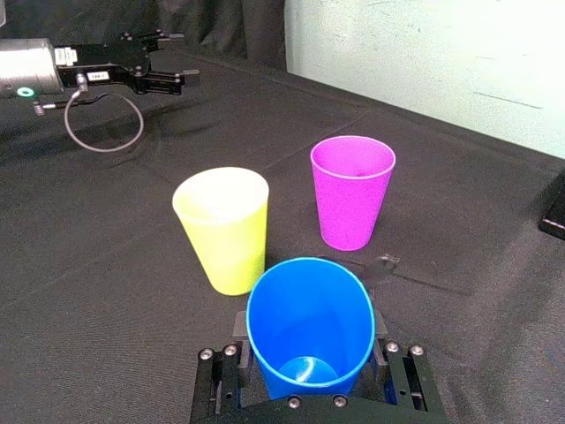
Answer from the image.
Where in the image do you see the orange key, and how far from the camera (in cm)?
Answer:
I can't answer that: there isn't an orange key in the photo.
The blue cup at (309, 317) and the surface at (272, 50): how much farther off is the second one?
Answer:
Estimated 70.4 centimetres.
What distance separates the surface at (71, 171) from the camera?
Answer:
Roughly 41.8 centimetres from the viewpoint.
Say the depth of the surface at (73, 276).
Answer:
I'd say 29.0 centimetres.
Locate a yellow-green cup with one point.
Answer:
(222, 229)
